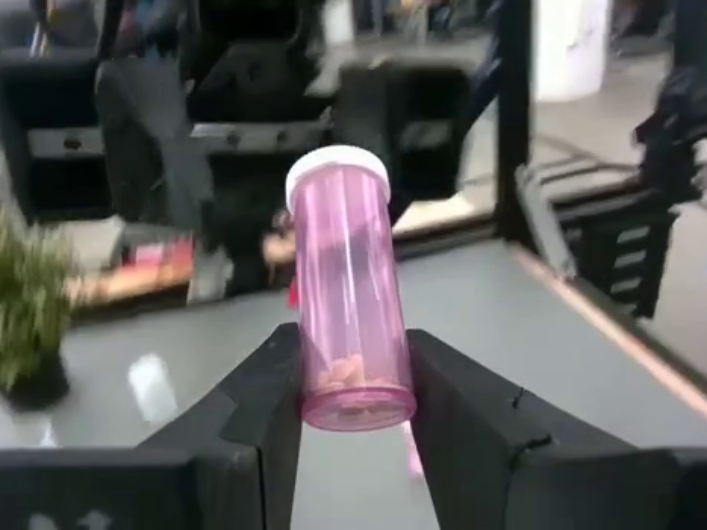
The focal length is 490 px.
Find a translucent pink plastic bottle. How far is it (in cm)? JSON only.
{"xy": [348, 294], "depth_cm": 10.0}
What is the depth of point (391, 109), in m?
0.194
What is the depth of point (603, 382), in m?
0.426
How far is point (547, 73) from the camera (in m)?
3.636
